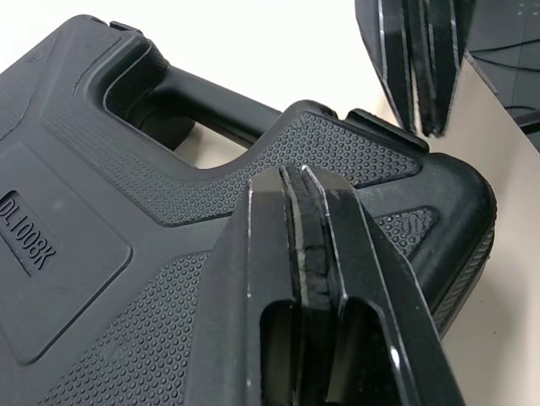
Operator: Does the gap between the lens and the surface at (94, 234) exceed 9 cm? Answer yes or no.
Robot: Yes.
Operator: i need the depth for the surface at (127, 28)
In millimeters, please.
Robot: About 204 mm.
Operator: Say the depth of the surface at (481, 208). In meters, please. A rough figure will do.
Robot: About 0.10 m.
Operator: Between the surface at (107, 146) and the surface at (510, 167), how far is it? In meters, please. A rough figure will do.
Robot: About 0.17 m.
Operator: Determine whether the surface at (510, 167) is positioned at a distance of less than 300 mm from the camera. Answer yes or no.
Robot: Yes.
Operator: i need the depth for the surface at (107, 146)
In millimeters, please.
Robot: About 156 mm.
